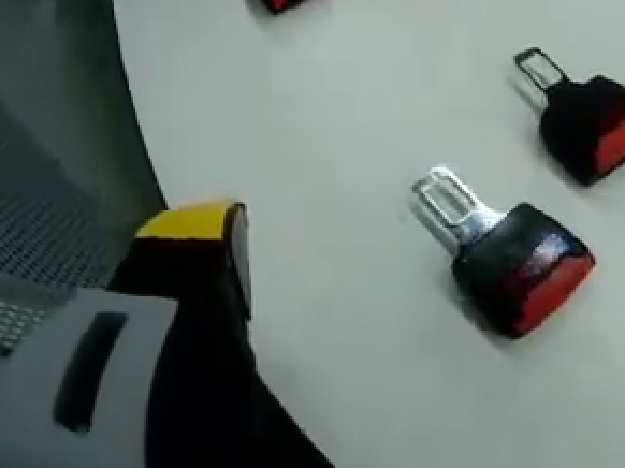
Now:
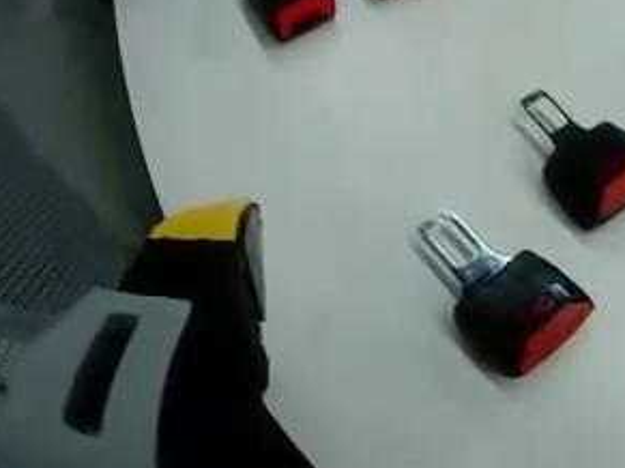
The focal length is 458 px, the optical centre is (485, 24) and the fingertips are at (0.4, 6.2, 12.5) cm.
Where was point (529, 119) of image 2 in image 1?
[522, 75]
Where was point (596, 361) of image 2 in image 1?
[598, 318]
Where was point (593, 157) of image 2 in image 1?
[589, 111]
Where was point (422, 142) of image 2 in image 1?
[415, 103]
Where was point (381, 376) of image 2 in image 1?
[375, 340]
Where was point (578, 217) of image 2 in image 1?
[576, 172]
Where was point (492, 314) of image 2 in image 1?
[490, 272]
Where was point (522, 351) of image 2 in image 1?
[521, 310]
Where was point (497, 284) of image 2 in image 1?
[494, 240]
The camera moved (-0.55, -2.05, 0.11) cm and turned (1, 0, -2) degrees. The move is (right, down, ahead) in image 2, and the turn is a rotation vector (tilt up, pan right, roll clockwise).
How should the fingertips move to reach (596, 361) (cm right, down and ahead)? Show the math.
In image 1: (598, 318)
Lens distortion: too large to triangulate
Estimated depth ≈ 17.5 cm
Right of the camera ≈ 5.4 cm
Down from the camera ≈ 16.6 cm
From the fingertips = (right, down, depth) - fingertips = (5.4, 16.6, 17.5) - (0.4, 6.2, 12.5) = (5.0, 10.4, 5.0) cm
Between the fingers? no
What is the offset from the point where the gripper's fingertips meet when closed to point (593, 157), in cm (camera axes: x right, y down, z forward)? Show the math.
In image 1: (589, 111)
Lens distortion: too large to triangulate
Estimated depth ≈ 23.6 cm
Right of the camera ≈ 5.9 cm
Down from the camera ≈ 7.3 cm
From the fingertips = (right, down, depth) - fingertips = (5.9, 7.3, 23.6) - (0.4, 6.2, 12.5) = (5.5, 1.1, 11.1) cm
Between the fingers? no
